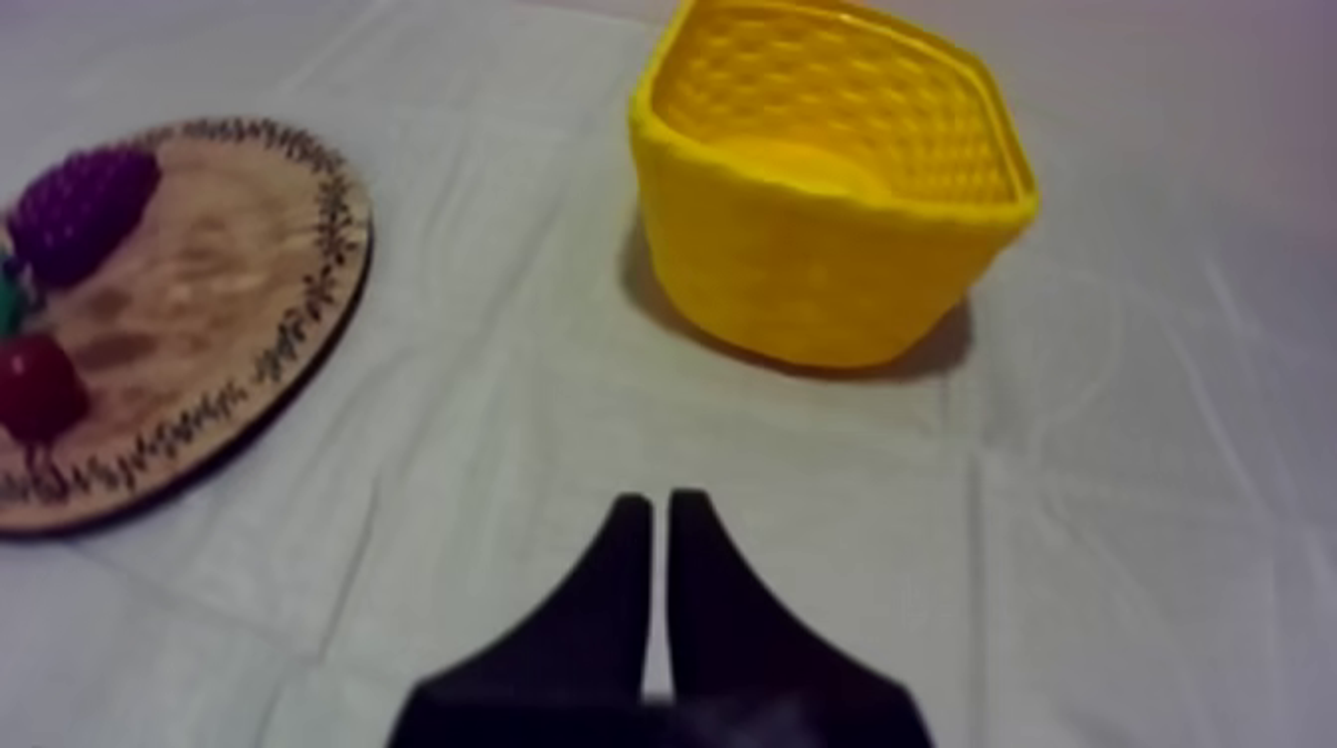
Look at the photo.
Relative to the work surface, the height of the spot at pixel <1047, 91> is three centimetres.
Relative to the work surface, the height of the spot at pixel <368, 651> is zero centimetres.
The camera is twenty-six centimetres above the work surface.
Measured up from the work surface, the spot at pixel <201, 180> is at zero centimetres.
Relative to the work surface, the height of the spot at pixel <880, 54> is eight centimetres.
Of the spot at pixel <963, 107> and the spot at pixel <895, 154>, the spot at pixel <895, 154> is lower.
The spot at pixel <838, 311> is four centimetres above the work surface.
